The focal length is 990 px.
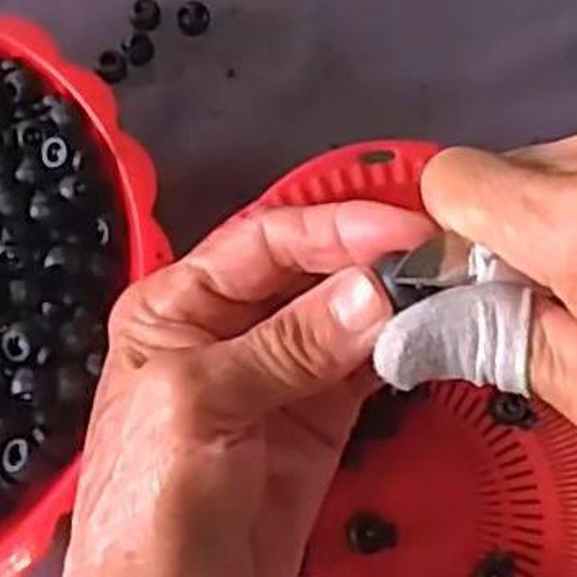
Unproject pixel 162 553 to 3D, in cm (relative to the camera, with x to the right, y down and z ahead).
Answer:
(-2.8, 5.6, 22.5)

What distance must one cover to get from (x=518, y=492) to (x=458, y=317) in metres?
0.231

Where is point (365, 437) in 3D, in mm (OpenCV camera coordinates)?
(30, 59, 422)

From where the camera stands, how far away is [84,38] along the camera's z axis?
0.458 meters

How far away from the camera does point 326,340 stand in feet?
0.752

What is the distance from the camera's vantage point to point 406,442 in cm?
42.7

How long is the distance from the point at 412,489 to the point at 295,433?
0.167 meters

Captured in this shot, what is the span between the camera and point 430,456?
427 millimetres

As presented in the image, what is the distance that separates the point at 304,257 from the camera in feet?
0.790

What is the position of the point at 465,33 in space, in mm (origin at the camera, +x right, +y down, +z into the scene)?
(89, -128, 490)

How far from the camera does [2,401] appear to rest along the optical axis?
36.4cm

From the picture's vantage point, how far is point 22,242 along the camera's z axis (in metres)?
0.367

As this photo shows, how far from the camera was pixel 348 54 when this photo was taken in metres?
0.481

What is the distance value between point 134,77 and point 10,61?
0.284ft

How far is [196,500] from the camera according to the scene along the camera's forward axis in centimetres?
22.3
